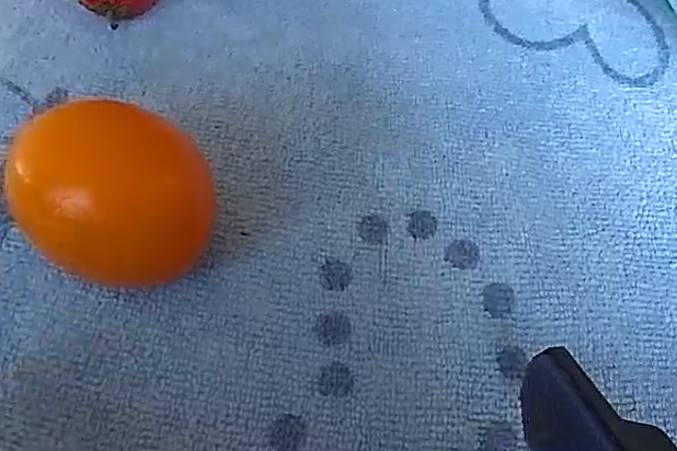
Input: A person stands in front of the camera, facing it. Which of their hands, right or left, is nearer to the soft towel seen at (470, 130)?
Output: left
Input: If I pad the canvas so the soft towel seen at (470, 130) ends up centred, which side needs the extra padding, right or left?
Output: right
